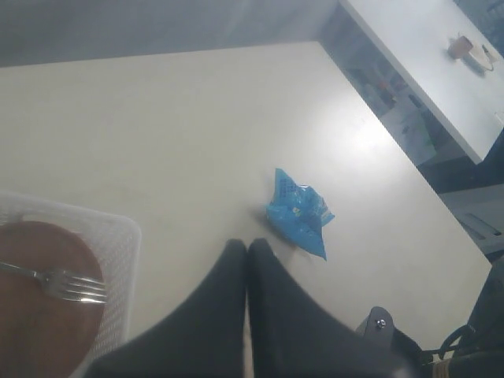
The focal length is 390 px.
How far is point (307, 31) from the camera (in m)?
1.402
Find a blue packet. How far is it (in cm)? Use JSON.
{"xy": [298, 212], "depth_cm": 54.7}
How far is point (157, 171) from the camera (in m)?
0.532
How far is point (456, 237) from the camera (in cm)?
86.2
